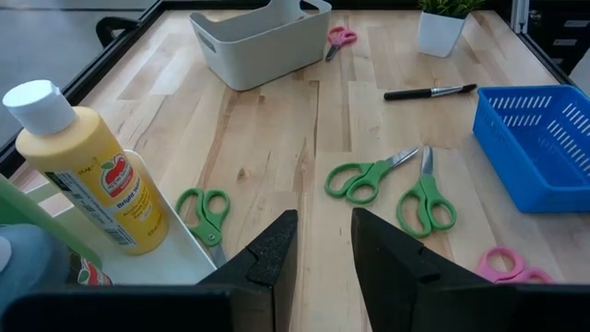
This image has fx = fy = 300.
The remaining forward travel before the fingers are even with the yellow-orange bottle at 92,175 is 8.6 cm.
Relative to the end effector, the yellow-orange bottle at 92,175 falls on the left.
